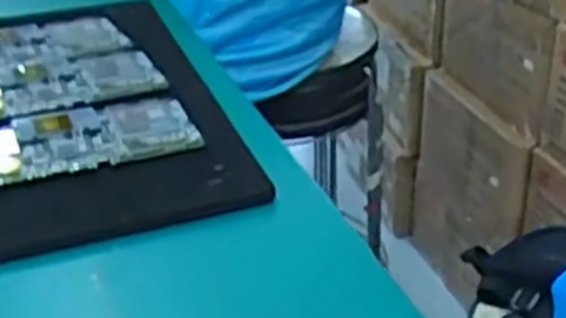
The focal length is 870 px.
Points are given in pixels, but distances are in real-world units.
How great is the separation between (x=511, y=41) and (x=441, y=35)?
0.782ft

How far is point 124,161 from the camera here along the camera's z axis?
23.01 inches

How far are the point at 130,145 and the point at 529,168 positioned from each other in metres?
0.83

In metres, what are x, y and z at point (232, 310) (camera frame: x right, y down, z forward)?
(-0.033, 0.097, 0.554)

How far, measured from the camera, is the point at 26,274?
51.4 cm

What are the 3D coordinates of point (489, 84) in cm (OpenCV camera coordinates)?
(31.7, -11.4, 132.6)

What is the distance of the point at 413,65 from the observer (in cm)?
157.5

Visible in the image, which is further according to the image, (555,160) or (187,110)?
(555,160)

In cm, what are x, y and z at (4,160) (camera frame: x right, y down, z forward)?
(-17.9, 0.1, 56.9)

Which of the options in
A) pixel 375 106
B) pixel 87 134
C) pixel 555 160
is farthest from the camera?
pixel 375 106

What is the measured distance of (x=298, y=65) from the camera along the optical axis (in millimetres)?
1173

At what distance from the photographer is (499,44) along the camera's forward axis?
128.4cm

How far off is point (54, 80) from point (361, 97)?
0.69 m

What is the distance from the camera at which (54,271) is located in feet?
1.70

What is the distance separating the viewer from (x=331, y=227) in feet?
1.94

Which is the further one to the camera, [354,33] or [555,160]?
[354,33]

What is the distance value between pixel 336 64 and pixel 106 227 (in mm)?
742

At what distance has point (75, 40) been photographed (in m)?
0.73

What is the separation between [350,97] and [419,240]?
0.53 meters

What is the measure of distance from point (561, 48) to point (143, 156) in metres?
0.77

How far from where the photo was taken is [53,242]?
1.725 ft

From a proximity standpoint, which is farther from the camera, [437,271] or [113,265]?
[437,271]

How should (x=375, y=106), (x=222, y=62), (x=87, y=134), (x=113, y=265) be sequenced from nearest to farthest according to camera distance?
(x=113, y=265) < (x=87, y=134) < (x=222, y=62) < (x=375, y=106)
